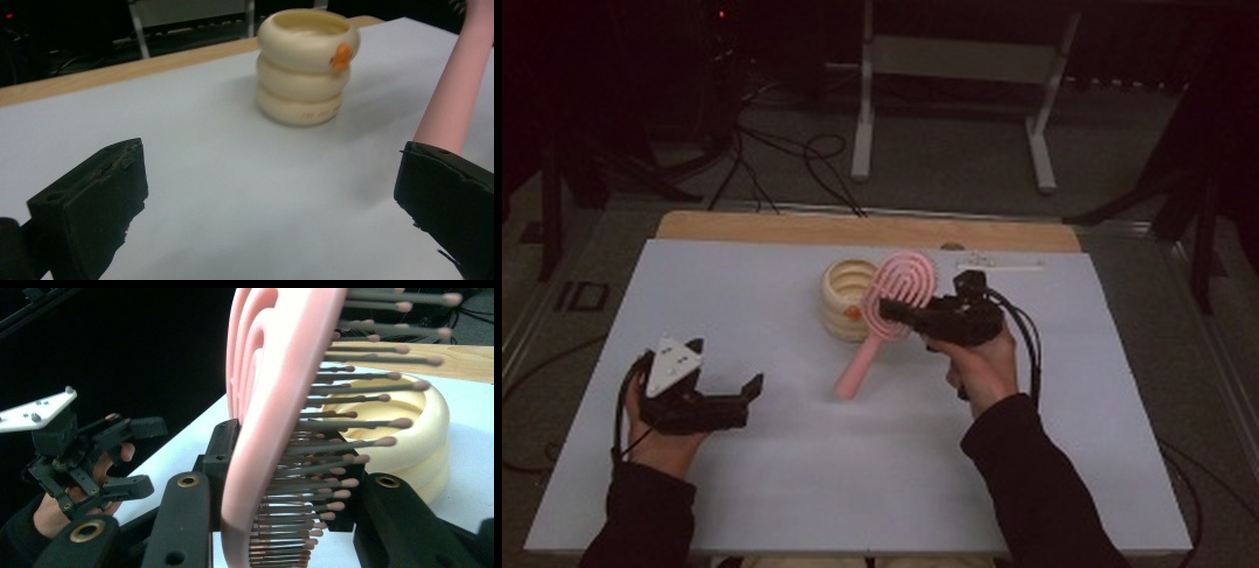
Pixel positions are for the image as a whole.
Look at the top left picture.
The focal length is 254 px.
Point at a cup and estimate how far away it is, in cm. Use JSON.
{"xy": [305, 70], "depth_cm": 23.9}
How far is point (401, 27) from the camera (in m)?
0.52
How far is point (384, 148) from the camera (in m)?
0.27
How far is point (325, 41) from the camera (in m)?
0.23
